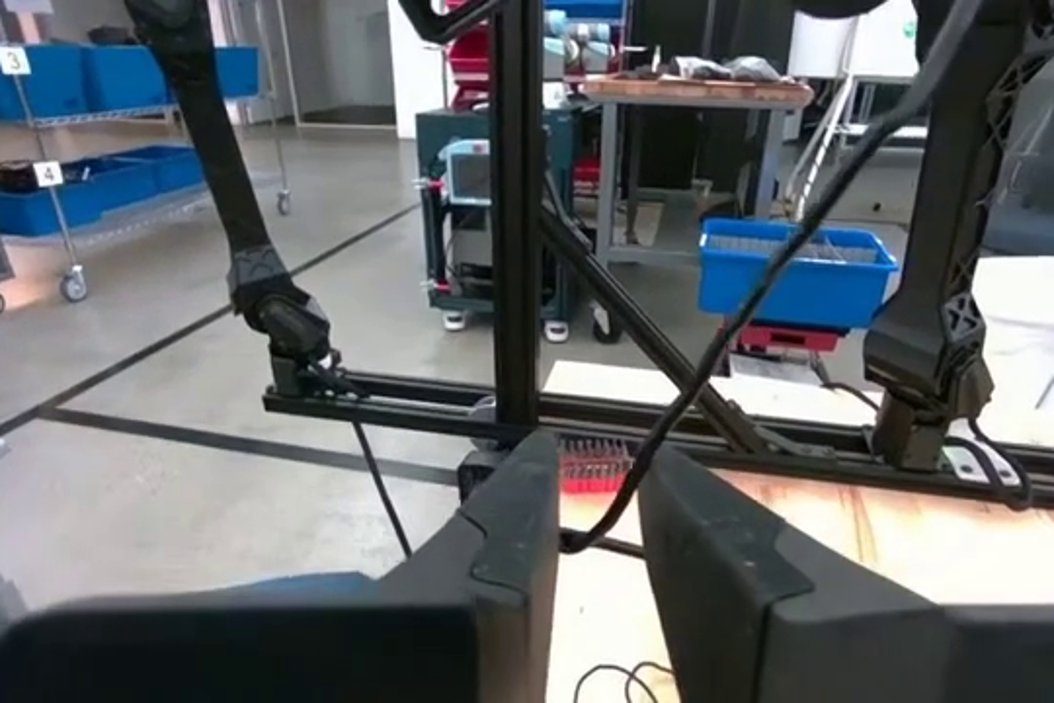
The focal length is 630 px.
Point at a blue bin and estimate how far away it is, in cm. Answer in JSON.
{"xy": [123, 81], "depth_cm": 296.0}
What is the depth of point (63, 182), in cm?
288.1
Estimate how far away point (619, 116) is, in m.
2.207
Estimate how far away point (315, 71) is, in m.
5.912
